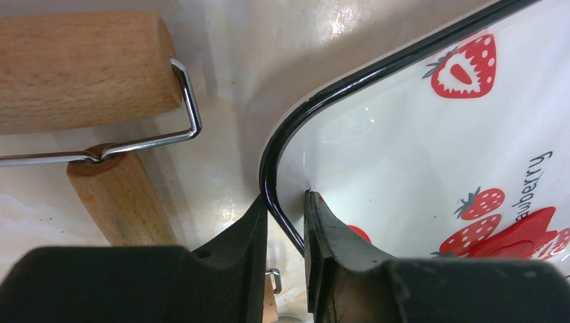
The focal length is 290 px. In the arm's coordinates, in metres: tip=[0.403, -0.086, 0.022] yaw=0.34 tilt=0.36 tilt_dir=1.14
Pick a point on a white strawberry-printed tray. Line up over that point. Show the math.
White strawberry-printed tray: pixel (428, 147)
Spot straight below the gripper: (289, 198)
Offset right in the picture ≈ 0.076 m
Offset up in the picture ≈ 0.019 m
Picture right, in the arm's axes = (cos(yaw), sin(yaw)) = (cos(0.34), sin(0.34)) = (0.943, 0.333)
Picture up, in the arm's axes = (-sin(yaw), cos(yaw)) = (-0.333, 0.943)
Move = offset right · picture right + offset up · picture up = 0.076 · (0.943, 0.333) + 0.019 · (-0.333, 0.943) = (0.065, 0.043) m
Target = tip + move = (0.403, -0.086) + (0.065, 0.043) = (0.468, -0.043) m
Distance to move = √(0.065² + 0.043²) = 0.078 m
Lined up already (within 0.02 m)? 0.078 ≥ 0.02, so no
